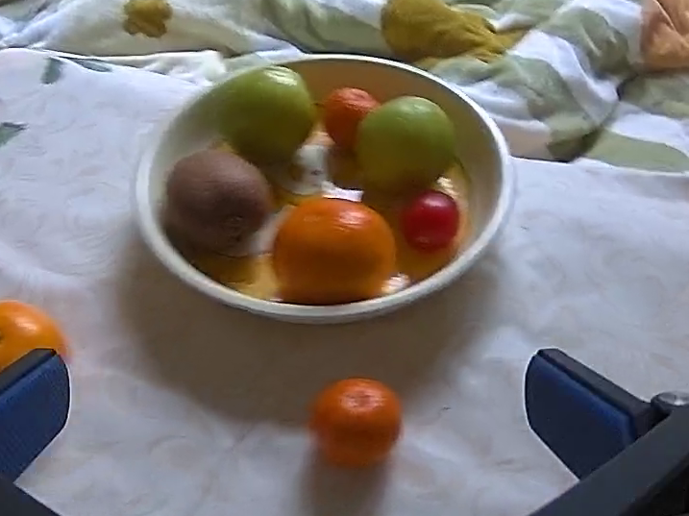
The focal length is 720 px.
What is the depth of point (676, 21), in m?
0.775
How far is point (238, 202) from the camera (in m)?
0.342
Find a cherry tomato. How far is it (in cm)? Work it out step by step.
Position in the image: (428, 222)
Edges: (430, 191), (430, 251)
Span in the image = 251 − 191 = 60 px
Physical span ≈ 2.9 cm
Distance = focal length × physical span ÷ span in the image = 720 × 2.9 ÷ 60 = 34.8 cm
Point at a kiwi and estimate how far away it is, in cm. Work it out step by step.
Position in the image: (220, 200)
Edges: (170, 173), (257, 231)
Span in the image = √((257 − 170)² + (231 − 173)²) = 105 px
Physical span ≈ 5.3 cm
Distance = focal length × physical span ÷ span in the image = 720 × 5.3 ÷ 105 = 36.3 cm
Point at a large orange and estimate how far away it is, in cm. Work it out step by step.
Position in the image: (332, 252)
Edges: (272, 251), (395, 251)
Span in the image = 395 − 272 = 123 px
Physical span ≈ 5.4 cm
Distance = focal length × physical span ÷ span in the image = 720 × 5.4 ÷ 123 = 31.6 cm
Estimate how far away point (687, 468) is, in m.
0.072
